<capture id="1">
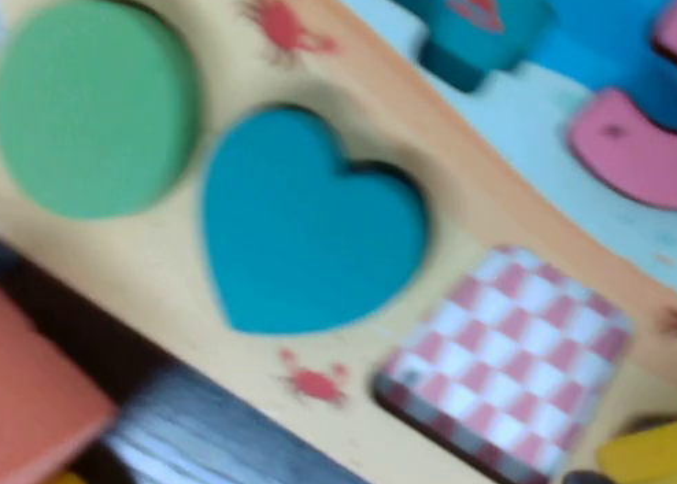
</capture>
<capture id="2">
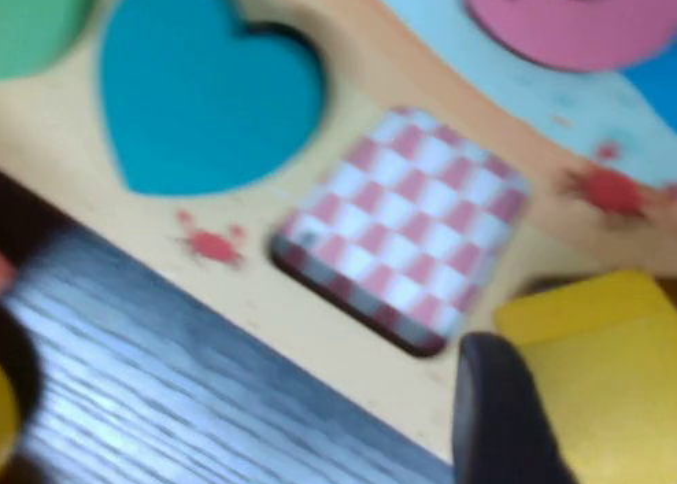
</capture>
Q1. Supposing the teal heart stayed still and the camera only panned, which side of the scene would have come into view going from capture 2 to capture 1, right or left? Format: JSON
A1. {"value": "left"}

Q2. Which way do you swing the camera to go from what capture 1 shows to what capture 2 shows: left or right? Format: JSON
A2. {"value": "right"}

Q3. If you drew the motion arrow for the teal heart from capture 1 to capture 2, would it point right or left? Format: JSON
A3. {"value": "left"}

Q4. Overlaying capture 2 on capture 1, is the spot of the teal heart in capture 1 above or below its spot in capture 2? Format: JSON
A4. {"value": "below"}

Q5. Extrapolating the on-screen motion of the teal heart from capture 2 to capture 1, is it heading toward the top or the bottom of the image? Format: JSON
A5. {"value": "the bottom"}

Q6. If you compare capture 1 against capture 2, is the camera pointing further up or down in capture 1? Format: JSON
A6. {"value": "up"}

